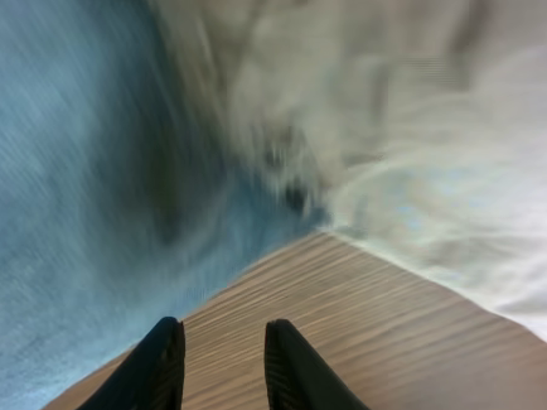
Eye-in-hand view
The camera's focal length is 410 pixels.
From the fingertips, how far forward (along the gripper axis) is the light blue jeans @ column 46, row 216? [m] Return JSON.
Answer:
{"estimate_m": 0.054}
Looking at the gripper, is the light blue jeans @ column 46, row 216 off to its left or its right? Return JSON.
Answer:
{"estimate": "left"}
